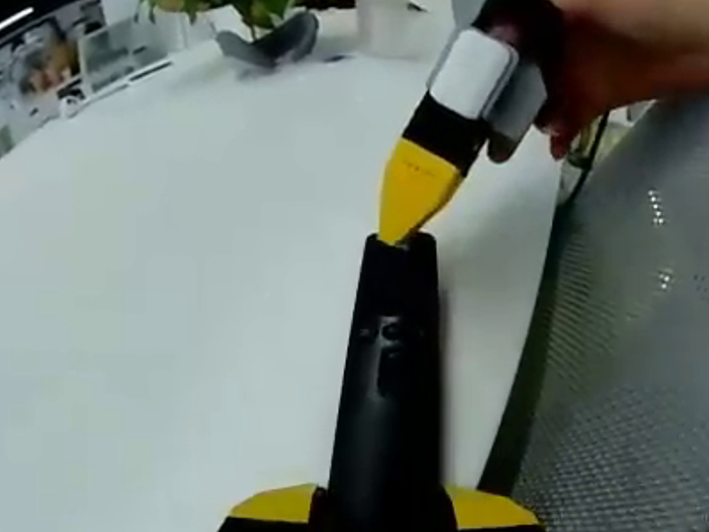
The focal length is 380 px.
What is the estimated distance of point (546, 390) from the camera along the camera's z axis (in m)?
0.149

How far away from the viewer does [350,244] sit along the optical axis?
218 millimetres

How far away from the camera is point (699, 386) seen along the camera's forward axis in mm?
79

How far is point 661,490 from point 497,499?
0.055 m

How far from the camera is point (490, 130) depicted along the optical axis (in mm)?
138

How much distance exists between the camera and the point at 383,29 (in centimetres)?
51.5

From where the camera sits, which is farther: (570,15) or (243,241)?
(243,241)

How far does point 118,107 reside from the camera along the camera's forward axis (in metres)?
0.561

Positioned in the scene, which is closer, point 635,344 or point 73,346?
point 635,344

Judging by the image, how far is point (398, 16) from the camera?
19.63 inches

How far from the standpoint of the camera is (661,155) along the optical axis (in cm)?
14.2

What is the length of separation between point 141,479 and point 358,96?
410 millimetres

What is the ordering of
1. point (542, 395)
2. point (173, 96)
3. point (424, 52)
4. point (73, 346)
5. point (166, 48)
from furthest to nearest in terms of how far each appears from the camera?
1. point (166, 48)
2. point (424, 52)
3. point (173, 96)
4. point (73, 346)
5. point (542, 395)

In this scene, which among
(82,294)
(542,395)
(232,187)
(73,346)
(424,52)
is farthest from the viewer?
(424,52)

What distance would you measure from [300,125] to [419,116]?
24.4 cm

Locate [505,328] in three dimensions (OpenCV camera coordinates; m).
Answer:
(0.070, 0.029, 0.164)

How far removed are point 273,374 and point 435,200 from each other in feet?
0.334

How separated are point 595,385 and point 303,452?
0.405 feet

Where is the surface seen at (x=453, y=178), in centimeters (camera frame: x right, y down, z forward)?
(3.8, -3.5, 14.3)

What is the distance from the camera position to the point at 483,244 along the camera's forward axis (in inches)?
8.17

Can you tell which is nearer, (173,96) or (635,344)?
(635,344)

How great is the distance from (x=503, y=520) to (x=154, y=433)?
0.475 feet

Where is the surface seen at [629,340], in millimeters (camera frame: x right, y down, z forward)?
(113, 29, 123)
